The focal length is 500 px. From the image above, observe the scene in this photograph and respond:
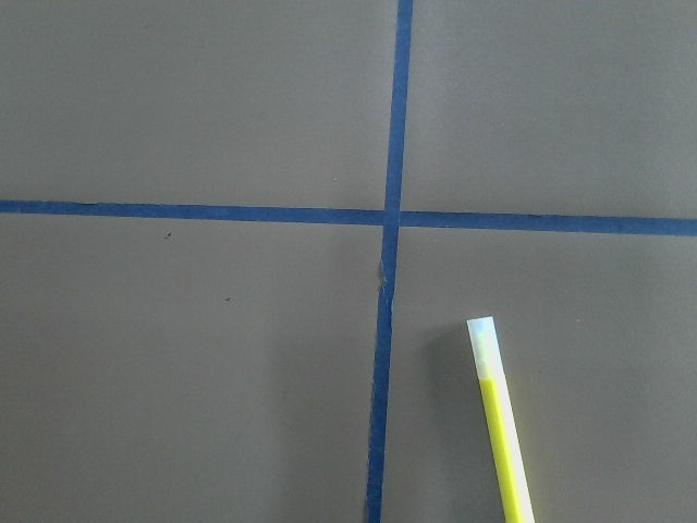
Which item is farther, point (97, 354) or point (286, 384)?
point (97, 354)

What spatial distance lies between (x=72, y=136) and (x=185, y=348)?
18.6 centimetres

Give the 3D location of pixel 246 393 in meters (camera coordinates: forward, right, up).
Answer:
(0.336, -0.069, -0.090)

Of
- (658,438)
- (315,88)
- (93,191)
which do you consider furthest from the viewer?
(93,191)

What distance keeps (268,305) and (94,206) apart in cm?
15.6

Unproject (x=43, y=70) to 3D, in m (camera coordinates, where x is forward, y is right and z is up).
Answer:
(0.394, -0.241, 0.149)

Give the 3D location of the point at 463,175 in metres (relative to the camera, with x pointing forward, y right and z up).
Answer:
(0.322, 0.073, 0.054)

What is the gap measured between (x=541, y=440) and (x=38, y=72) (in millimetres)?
450

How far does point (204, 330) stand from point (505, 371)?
0.657ft

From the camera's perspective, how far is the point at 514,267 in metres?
0.311

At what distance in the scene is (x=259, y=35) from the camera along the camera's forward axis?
0.359 m

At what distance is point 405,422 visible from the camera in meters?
0.315

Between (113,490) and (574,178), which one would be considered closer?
(574,178)

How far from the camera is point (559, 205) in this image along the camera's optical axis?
1.014ft

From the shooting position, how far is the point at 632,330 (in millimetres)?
295

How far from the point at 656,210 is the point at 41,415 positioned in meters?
0.435

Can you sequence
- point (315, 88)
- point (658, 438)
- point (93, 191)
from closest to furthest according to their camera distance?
point (658, 438)
point (315, 88)
point (93, 191)

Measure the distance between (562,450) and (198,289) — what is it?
254 mm

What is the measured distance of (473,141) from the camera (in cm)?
32.3

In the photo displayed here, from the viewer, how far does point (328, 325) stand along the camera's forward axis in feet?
1.083

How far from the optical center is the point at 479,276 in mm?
314

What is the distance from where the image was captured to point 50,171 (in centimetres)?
38.3
